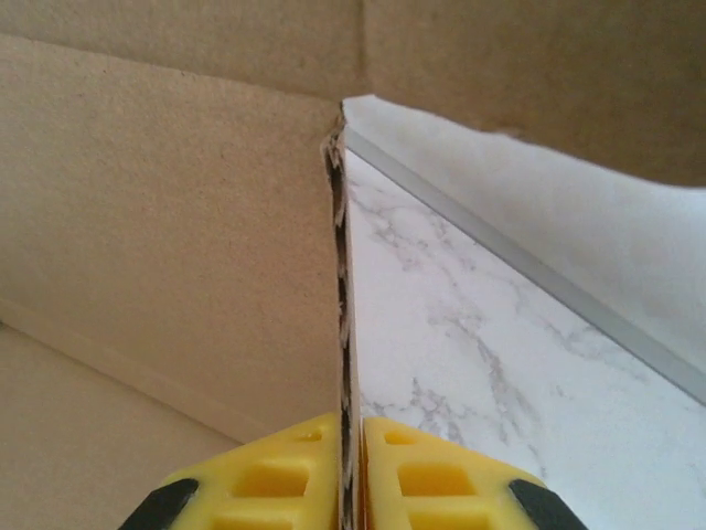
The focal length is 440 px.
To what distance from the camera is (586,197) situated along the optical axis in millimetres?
310

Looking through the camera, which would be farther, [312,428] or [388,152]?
[388,152]

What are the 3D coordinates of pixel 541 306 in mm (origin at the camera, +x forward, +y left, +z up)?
(327, -142, -29)

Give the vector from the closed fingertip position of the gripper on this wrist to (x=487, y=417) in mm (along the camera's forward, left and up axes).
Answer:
(181, -84, -58)

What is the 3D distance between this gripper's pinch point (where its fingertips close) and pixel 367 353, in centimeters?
20.2

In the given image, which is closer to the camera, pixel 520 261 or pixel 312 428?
pixel 312 428

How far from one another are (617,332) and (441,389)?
147mm

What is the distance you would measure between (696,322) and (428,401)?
0.201 metres

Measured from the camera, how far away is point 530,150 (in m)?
0.321

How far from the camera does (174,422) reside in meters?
0.241

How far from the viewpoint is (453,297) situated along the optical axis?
326mm

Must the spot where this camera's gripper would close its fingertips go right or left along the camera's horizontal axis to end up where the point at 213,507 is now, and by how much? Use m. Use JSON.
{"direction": "left", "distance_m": 0.019}

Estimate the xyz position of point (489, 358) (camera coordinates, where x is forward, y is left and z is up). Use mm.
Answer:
(298, -94, -62)

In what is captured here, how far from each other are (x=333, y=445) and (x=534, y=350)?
0.265 metres

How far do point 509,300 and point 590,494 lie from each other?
0.133m

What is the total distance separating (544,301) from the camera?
1.079 ft

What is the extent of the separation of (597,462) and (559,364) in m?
0.063

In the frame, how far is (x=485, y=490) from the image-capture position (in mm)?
61

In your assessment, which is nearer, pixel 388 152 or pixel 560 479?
pixel 560 479

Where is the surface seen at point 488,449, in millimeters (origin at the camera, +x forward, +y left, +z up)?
(262, -82, -110)

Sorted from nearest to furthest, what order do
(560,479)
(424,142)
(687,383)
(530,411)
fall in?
(560,479) < (530,411) < (687,383) < (424,142)

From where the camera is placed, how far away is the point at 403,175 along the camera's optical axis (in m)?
0.414

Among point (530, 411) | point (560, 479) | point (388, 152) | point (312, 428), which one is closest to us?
point (312, 428)

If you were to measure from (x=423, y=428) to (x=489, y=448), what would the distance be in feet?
0.135

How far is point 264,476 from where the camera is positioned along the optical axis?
72 mm

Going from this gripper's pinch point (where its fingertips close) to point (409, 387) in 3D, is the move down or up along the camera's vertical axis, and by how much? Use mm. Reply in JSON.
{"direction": "down", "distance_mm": 41}

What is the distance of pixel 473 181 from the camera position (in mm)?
381
